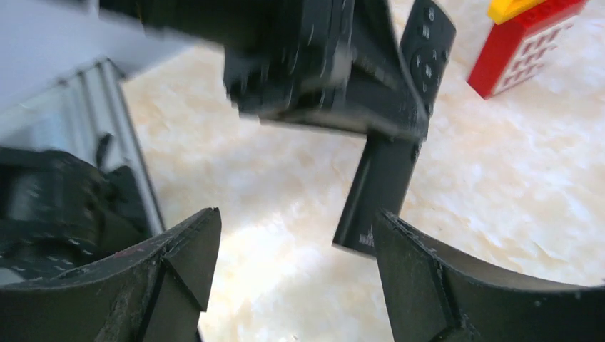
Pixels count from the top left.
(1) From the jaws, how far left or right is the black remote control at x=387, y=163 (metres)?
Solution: 0.049 metres right
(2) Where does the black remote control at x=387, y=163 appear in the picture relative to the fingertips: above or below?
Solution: above
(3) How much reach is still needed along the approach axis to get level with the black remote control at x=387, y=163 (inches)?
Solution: 1.2 inches
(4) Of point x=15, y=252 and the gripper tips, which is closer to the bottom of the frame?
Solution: point x=15, y=252
